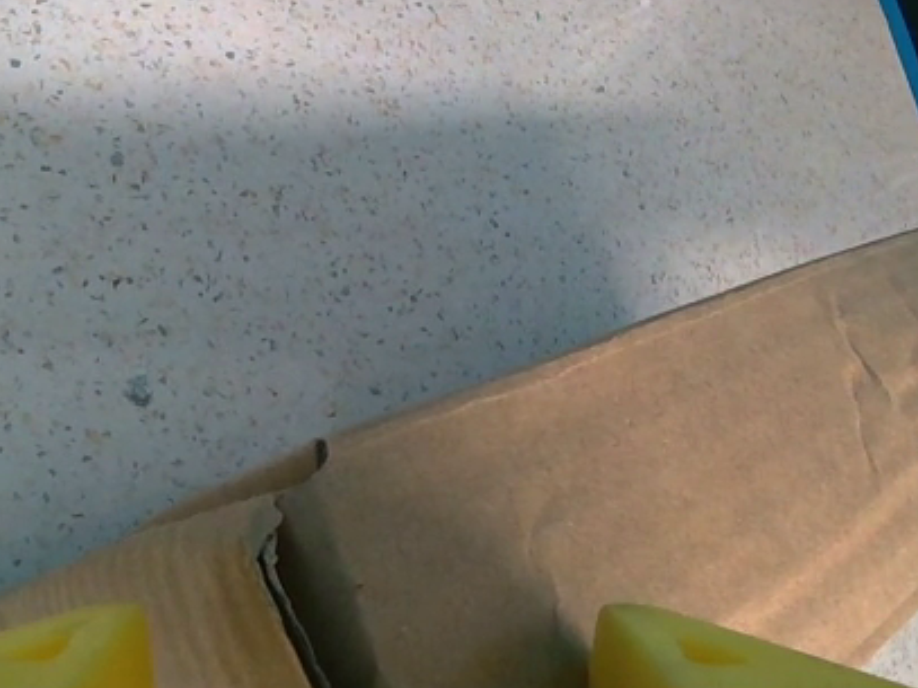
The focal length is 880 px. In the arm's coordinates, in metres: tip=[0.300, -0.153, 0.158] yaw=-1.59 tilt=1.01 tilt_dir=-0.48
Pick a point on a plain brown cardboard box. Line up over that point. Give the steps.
Plain brown cardboard box: at (774, 463)
Where the gripper would land: (368, 650)
Error right in the image ≈ 0.069 m
Error up in the image ≈ 0.029 m
Image right, in the arm's axes = (cos(yaw), sin(yaw)) = (cos(-1.59), sin(-1.59)) = (-0.019, -1.000)
Image up, in the arm's axes = (-sin(yaw), cos(yaw)) = (1.000, -0.019)
Move = error right * image right + error up * image up = 0.069 * (-0.019, -1.000) + 0.029 * (1.000, -0.019) = (0.028, -0.070) m
Goal = tip + move = (0.300, -0.153) + (0.028, -0.070) = (0.328, -0.223) m
Distance to move = sqrt(0.028^2 + (-0.070)^2) = 0.075 m
Lined up already (within 0.02 m)? 0.075 >= 0.02, so no
